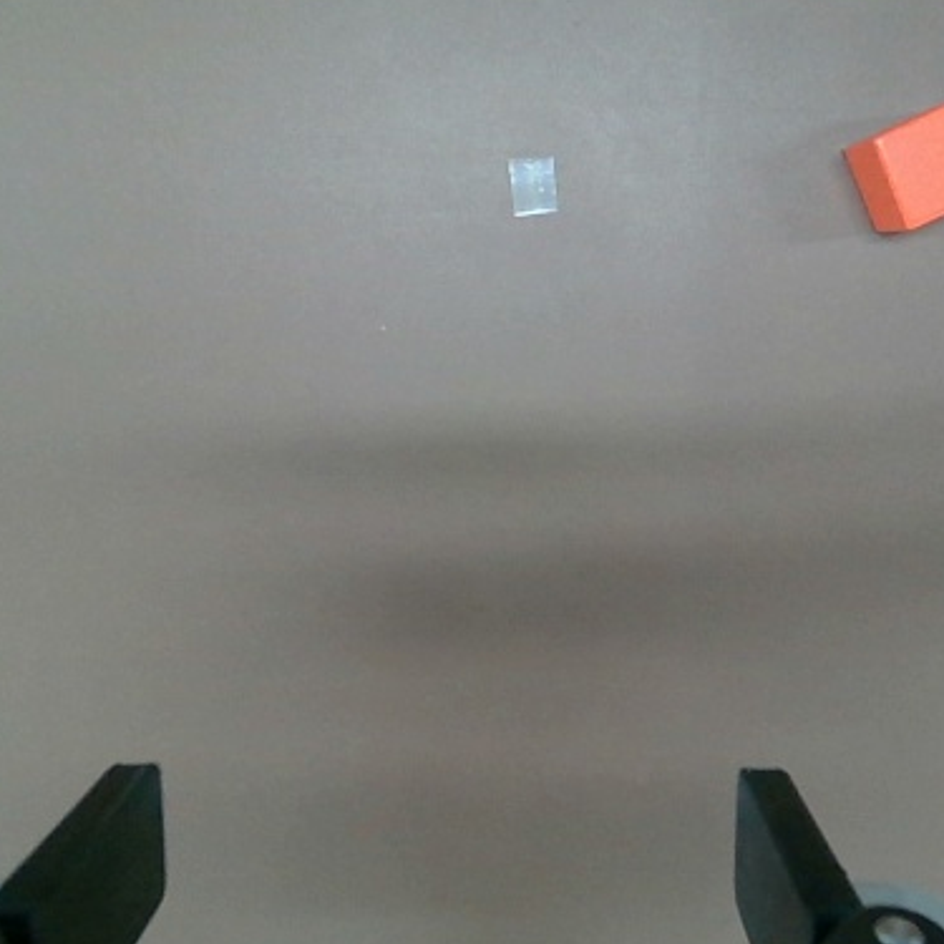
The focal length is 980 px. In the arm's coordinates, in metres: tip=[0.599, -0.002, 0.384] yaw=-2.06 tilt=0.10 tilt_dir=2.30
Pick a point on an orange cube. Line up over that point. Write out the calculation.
Orange cube: at (922, 169)
Where the gripper would land: (520, 403)
Gap right in the image ≈ 0.201 m
Gap up in the image ≈ 0.121 m
Image right, in the arm's axes = (cos(yaw), sin(yaw)) = (cos(-2.06), sin(-2.06)) = (-0.470, -0.883)
Image up, in the arm's axes = (-sin(yaw), cos(yaw)) = (0.883, -0.470)
Move = gap right × image right + gap up × image up = 0.201 × (-0.470, -0.883) + 0.121 × (0.883, -0.470) = (0.012, -0.234) m
New position = tip + move = (0.599, -0.002) + (0.012, -0.234) = (0.611, -0.236) m
Distance to move = √(0.012² + (-0.234)²) = 0.234 m
Lined up already (within 0.02 m)? 0.234 ≥ 0.02, so no
